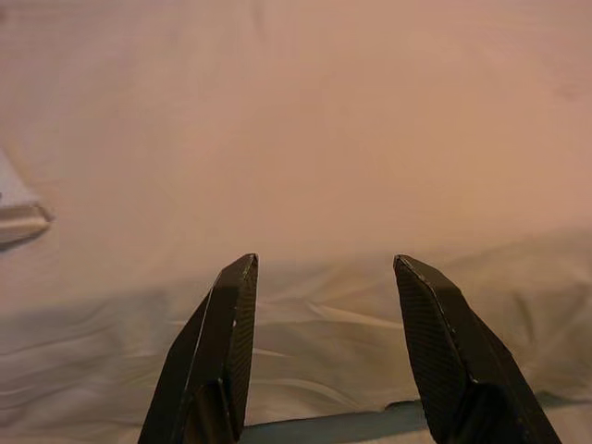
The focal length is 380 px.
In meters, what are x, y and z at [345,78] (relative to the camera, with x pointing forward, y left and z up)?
(0.333, -0.045, 0.124)

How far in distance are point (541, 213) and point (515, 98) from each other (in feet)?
0.438

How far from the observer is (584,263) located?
217 mm

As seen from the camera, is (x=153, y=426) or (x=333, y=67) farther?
(x=333, y=67)

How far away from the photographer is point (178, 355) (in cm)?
7.3

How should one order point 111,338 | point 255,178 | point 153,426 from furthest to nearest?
point 255,178 → point 111,338 → point 153,426

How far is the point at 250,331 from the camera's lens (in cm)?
9.5

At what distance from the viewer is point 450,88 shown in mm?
323

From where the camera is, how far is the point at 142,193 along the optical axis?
0.798 ft

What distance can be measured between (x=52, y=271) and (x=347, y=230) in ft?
0.559

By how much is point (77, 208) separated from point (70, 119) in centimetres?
10.8

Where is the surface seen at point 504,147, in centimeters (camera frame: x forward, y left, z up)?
(26.7, -15.0, 5.0)

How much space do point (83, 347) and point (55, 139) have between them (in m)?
0.165

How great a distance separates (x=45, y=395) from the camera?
226 millimetres

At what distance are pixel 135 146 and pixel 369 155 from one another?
168 millimetres

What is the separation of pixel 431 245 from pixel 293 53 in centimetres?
24.6

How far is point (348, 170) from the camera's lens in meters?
0.251

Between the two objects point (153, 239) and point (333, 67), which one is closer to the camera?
point (153, 239)

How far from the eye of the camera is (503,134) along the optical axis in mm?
277

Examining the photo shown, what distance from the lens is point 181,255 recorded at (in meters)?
0.215

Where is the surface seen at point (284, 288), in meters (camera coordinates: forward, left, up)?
(0.210, 0.006, -0.039)

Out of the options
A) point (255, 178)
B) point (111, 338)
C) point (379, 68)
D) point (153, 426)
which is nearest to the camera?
point (153, 426)

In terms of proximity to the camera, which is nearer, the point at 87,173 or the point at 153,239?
the point at 153,239
